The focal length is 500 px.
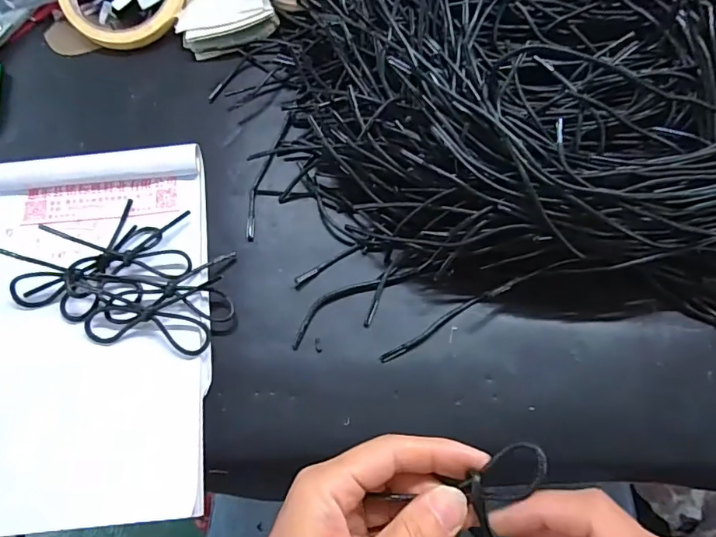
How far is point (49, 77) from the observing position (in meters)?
0.354

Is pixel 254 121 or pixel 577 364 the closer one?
pixel 577 364

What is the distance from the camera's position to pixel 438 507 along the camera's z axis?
0.207 m

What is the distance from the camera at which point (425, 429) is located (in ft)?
0.899

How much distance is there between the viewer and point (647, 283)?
0.305 m

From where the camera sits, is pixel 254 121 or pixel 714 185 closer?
pixel 714 185

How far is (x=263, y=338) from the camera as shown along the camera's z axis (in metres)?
0.289

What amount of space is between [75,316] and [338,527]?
191mm

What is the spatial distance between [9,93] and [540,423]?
1.384 ft

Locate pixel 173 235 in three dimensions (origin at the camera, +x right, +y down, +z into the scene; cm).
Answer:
(-11.3, -2.0, 29.8)

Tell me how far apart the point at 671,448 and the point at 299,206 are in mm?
258

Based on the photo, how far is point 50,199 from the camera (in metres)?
0.305

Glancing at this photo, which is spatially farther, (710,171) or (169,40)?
(169,40)

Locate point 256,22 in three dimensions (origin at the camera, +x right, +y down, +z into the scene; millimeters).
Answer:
(-75, -180, 359)

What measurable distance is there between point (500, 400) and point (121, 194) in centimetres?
26.2

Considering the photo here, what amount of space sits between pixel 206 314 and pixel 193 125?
14.3cm

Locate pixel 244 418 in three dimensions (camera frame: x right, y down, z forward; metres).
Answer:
(-0.064, 0.083, 0.273)

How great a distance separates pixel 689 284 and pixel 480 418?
15.1cm

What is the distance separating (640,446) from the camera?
0.287 m

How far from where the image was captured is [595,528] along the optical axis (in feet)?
0.590

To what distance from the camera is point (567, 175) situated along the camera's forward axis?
0.265 metres
